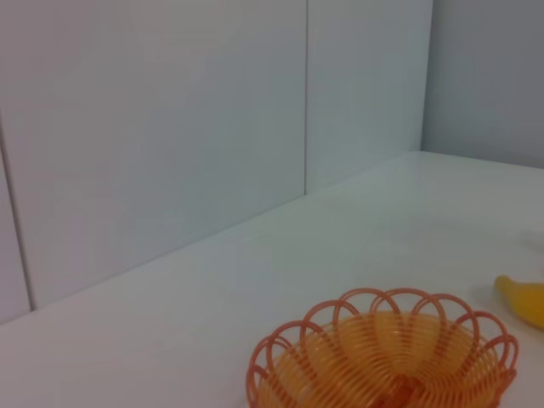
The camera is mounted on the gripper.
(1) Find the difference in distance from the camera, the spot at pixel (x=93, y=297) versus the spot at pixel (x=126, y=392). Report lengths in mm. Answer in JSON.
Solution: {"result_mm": 118}
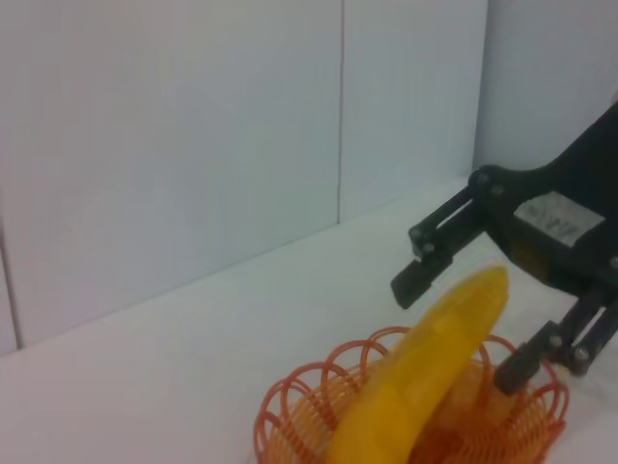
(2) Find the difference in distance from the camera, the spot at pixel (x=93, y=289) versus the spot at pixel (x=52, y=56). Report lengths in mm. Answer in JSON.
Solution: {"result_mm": 68}
